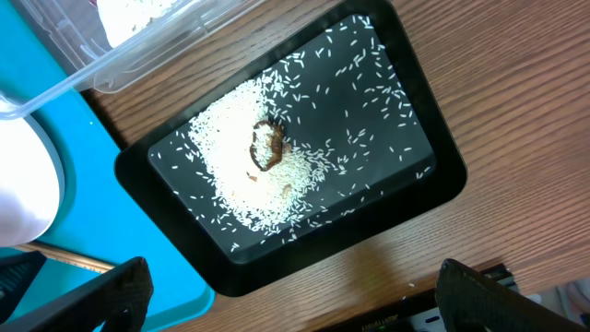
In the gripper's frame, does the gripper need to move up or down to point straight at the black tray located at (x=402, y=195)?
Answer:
down
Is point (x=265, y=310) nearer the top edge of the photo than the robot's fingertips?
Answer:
no
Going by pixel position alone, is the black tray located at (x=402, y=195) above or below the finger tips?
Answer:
above
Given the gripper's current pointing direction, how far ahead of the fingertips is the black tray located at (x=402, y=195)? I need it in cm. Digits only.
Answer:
18.8
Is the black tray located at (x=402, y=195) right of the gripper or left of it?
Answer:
right
